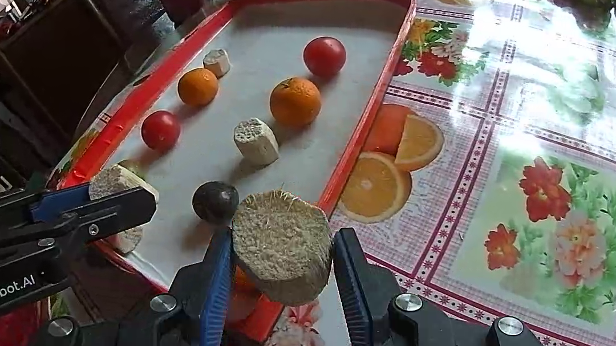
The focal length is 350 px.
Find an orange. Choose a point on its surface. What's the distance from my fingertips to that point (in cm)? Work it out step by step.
Where the fingertips would meet: pixel (285, 242), depth ≈ 12.9 cm
Orange: pixel (296, 97), depth ≈ 22.6 cm
Ahead = object depth − fingertip depth = 22.6 − 12.9 = 9.7 cm
Right of the fingertips ≈ 0.8 cm
Down from the fingertips ≈ -6.8 cm
Total distance = √(ahead² + right² + down²) = √(9.7² + 0.8² + (-6.8)²) = 11.9 cm
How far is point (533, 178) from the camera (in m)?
0.161
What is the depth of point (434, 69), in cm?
24.4
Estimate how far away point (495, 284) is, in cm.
13.4
